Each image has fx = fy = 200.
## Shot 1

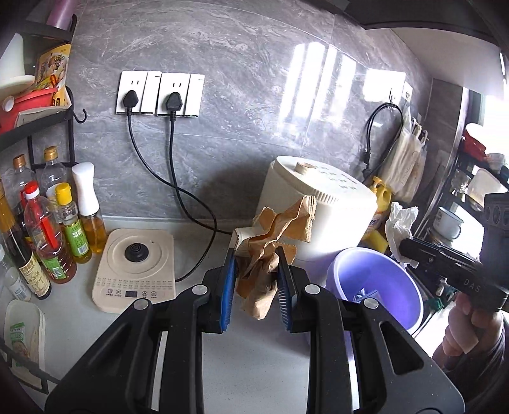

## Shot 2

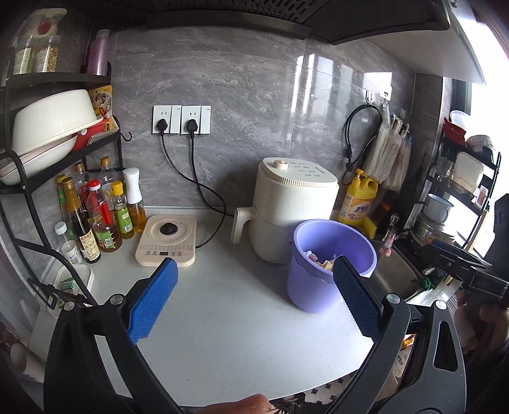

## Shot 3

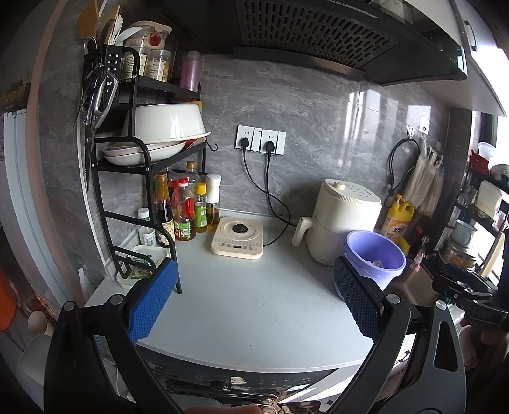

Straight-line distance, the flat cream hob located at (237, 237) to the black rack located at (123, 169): 442mm.
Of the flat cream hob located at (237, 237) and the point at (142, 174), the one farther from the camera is the flat cream hob located at (237, 237).
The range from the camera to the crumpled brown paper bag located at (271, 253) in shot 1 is 106mm.
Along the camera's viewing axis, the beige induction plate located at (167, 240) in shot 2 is 523mm out.
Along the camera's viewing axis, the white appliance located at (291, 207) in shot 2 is 446mm out.
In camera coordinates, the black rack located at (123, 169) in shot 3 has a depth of 333mm.
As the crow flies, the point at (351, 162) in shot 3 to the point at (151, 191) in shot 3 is 701mm.
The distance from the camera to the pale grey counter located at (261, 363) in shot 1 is 250mm.
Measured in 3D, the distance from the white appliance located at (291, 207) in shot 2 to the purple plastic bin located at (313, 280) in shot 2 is 175mm.
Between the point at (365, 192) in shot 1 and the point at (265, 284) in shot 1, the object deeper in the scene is the point at (365, 192) in shot 1.
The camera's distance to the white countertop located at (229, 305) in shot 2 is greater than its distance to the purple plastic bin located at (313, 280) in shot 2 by 62mm.
